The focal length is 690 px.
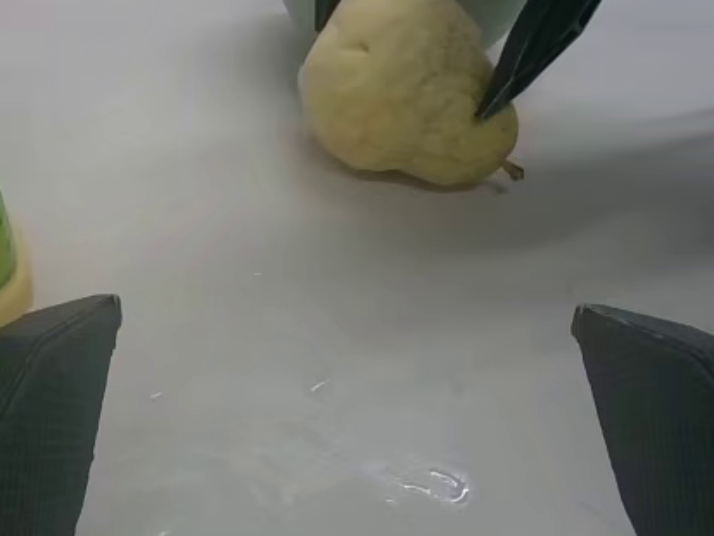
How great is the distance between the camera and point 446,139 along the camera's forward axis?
9.96 inches

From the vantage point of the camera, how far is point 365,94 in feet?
0.81

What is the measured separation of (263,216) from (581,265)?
0.392ft

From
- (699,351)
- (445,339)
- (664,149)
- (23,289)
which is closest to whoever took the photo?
(699,351)

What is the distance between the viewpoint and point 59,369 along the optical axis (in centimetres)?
7.3

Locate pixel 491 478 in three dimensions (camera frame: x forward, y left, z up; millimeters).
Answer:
(191, -37, -59)

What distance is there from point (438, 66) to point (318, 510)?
0.15 m

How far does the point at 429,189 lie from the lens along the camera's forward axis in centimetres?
27.8

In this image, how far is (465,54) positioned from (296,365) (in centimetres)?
12.6

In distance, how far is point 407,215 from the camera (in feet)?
0.88

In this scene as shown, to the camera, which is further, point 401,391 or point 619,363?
point 401,391

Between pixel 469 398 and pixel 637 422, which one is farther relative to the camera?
pixel 469 398

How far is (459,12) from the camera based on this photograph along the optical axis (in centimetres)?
25.2

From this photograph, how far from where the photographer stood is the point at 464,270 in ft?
0.81

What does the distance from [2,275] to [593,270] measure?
0.20 meters

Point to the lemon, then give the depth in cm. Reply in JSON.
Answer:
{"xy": [415, 83], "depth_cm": 24.4}

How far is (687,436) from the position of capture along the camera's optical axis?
0.07 m

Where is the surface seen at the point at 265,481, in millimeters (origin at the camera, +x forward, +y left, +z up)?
(186, 25, -59)
